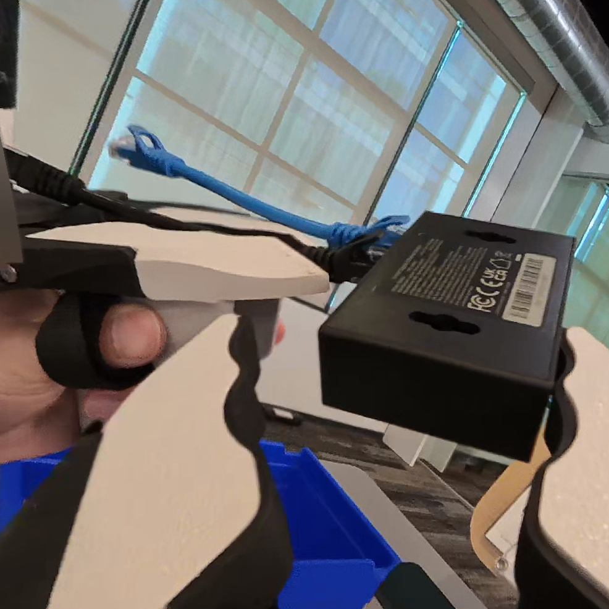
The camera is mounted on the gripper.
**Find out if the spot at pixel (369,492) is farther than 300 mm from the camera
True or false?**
True

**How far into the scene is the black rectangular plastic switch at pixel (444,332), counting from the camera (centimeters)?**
11.4 cm

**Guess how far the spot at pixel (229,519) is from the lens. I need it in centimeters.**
7.2 cm

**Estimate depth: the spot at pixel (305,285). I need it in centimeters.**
16.2 cm

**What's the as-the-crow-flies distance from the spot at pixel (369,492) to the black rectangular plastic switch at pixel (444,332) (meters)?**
0.766 m

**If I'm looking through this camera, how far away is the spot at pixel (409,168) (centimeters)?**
344.6 cm

